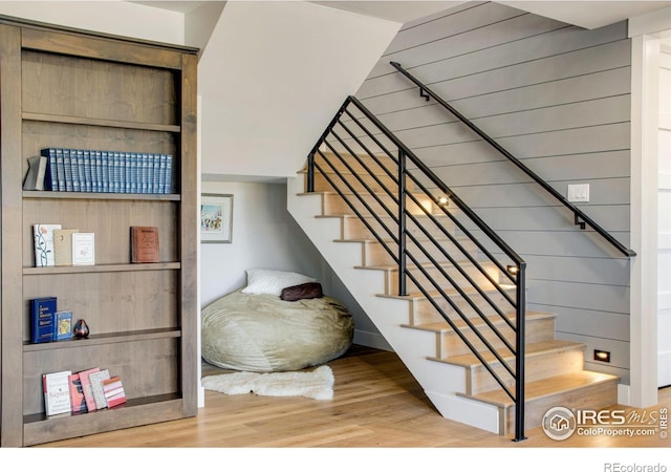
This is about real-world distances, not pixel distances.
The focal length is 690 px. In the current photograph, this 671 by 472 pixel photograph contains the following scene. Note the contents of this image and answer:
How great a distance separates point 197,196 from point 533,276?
2334 millimetres

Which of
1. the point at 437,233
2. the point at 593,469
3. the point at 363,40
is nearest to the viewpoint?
the point at 593,469

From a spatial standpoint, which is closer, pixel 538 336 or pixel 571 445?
pixel 571 445

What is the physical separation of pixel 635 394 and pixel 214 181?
11.8ft

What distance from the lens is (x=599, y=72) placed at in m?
4.33

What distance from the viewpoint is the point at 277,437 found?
353cm

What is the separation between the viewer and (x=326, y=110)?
491 centimetres

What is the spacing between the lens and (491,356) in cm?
406

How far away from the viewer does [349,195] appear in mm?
5148

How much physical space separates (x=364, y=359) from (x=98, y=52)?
3144 mm

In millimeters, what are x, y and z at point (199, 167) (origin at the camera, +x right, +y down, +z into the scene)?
(-796, -403, 4062)

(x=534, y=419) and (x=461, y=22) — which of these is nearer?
(x=534, y=419)

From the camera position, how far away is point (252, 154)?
16.3 ft

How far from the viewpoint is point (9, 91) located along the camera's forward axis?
3.39m

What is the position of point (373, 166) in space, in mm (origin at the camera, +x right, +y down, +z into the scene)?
(309, -564, 5602)

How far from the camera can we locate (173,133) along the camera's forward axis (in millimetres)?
4078

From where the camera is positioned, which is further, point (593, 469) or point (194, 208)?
point (194, 208)

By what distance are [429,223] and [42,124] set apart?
2.80 metres

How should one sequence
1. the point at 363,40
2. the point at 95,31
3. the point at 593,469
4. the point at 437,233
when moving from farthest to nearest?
the point at 437,233 → the point at 363,40 → the point at 95,31 → the point at 593,469

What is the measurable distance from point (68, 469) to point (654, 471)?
2547 mm

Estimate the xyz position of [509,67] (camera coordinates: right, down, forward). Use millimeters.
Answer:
(1214, -1177, 4848)

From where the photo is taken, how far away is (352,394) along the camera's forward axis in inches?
174

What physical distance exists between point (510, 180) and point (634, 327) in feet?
4.24
